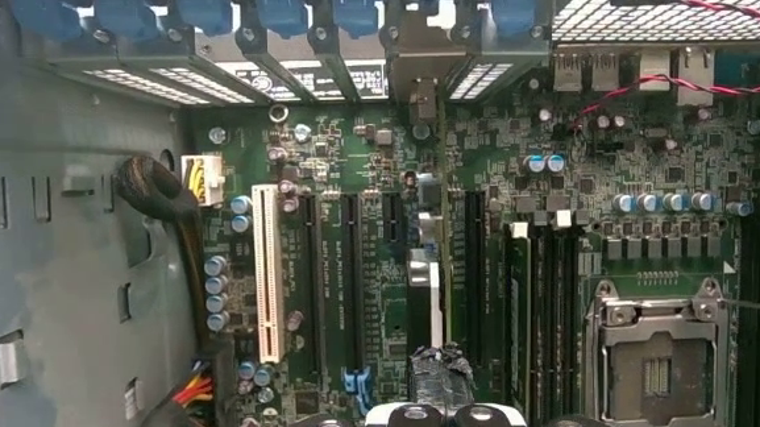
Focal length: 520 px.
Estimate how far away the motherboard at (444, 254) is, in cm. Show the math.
Real size ≈ 28.0 cm
Endpoints: (205, 240), (750, 274)
Apparent size = sqrt((750 - 205)^2 + (274 - 240)^2) = 546 px
Distance from the camera = focal length * real size / apparent size = 520 * 28.0 / 546 = 26.7 cm
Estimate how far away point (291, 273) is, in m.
0.260
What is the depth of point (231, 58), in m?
0.156
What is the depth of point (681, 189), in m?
0.264
